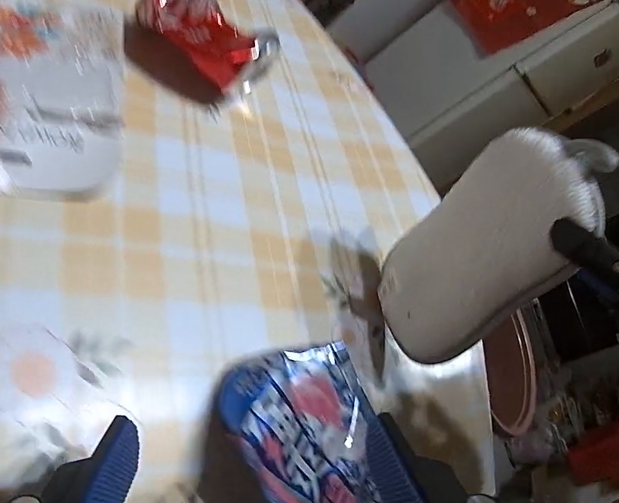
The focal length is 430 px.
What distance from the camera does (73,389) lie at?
0.141 metres

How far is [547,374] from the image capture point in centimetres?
215.3

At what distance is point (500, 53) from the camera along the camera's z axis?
1.314m

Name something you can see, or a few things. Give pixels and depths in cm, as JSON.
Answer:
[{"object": "blue wrapper", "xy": [310, 462], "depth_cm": 17.0}]

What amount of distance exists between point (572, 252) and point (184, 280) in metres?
0.192

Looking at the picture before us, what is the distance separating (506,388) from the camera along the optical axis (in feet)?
1.872

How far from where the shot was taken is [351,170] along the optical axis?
13.31 inches

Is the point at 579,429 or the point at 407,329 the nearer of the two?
the point at 407,329

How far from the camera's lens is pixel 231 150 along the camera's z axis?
266 mm

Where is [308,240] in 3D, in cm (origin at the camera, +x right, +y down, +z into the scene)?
(0.0, -0.7, 27.4)

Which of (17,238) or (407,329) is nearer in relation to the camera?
(17,238)

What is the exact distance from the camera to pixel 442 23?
1.478 m

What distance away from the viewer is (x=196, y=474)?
6.22 inches

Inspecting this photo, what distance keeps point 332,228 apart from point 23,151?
0.650ft

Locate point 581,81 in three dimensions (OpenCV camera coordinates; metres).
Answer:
(1.090, -0.710, 1.351)

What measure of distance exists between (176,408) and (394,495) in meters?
0.111

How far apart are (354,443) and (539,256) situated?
0.133m
